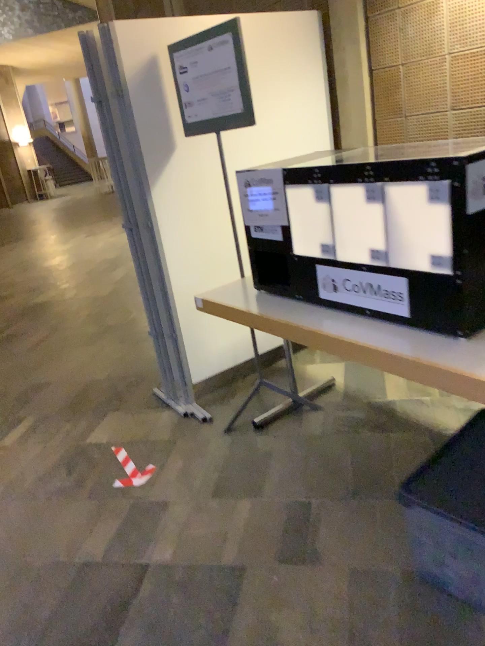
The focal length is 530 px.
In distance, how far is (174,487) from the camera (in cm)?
236

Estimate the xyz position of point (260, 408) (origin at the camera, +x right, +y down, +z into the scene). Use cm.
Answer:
(10, 50, 289)

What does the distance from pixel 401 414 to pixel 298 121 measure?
1.67 metres

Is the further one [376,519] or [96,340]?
[96,340]

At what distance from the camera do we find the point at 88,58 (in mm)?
2543

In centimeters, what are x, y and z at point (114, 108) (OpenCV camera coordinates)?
(-59, -96, 247)

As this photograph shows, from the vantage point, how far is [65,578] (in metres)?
1.95

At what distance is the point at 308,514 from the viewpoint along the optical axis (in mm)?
2051

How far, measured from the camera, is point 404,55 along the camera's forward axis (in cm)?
265

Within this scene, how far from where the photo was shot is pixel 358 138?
10.1ft

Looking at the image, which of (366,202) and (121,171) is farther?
(121,171)

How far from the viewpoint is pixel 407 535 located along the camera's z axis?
1.86 m

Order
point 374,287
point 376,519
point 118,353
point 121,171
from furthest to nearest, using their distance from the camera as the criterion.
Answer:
1. point 118,353
2. point 121,171
3. point 376,519
4. point 374,287

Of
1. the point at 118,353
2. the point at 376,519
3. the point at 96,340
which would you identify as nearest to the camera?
the point at 376,519

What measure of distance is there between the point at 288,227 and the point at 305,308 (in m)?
0.31

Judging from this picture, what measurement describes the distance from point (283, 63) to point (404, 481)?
7.30 ft

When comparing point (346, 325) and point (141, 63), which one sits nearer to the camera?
point (346, 325)

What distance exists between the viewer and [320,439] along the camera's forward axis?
2.53 meters

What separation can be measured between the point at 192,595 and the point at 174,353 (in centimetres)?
128

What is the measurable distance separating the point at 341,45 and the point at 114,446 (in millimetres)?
2456

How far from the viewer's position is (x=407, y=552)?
1.80 metres

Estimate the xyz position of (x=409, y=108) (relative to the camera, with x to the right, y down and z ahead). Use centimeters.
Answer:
(85, -106, 272)

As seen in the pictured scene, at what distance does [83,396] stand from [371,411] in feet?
5.99
